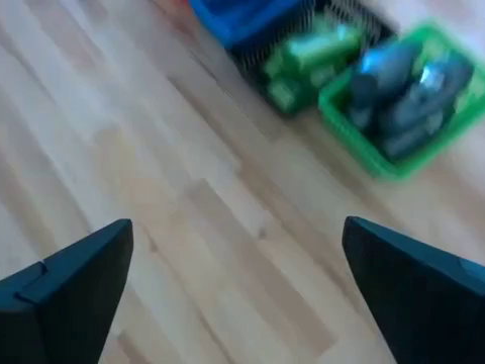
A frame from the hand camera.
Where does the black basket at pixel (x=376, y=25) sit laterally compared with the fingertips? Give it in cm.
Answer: Right 16.9 centimeters.
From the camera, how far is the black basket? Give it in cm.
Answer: Roughly 36.5 centimeters.
